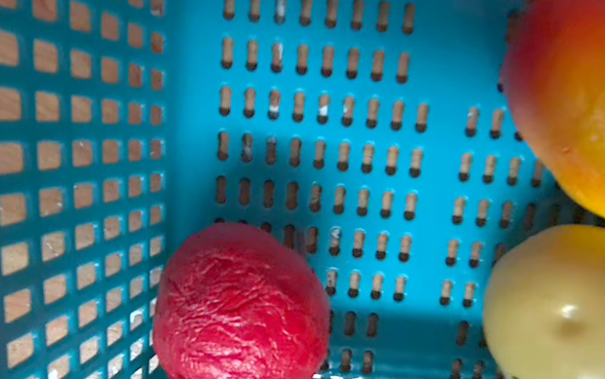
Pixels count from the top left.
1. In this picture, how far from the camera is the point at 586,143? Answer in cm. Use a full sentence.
In camera coordinates, the point at 586,143 has a depth of 16.0 centimetres.
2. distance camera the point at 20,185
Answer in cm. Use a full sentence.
The distance between the lens and the point at 20,185 is 11.9 centimetres.
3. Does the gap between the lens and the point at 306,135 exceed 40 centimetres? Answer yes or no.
No.
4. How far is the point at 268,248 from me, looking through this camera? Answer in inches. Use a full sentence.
In camera coordinates, the point at 268,248 has a depth of 6.5 inches.
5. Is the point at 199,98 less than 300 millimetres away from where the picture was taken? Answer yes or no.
Yes.
